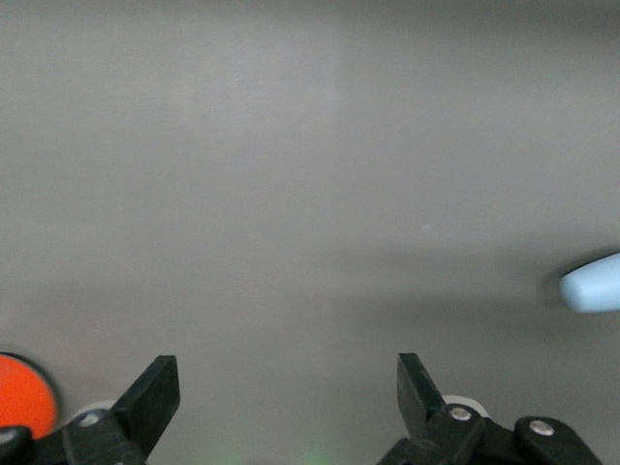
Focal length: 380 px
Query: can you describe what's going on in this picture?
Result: the view looks past two black gripper fingers at a mostly empty grey surface. a bright orange, rounded object is partly visible at the lower left, and a pale blue, rounded-end object pokes in from the right edge. nothing is being held between the fingers.
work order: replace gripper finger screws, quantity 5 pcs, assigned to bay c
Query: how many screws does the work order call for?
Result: the work order calls for 5 pcs.
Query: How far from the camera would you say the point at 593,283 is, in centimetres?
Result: 49.3 centimetres, roughly.
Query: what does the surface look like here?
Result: it's a smooth, plain grey surface with a soft sheen and some faint shadows.
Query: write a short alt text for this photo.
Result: a black robot gripper over a plain grey surface, with an orange object and a pale blue one at the edges.
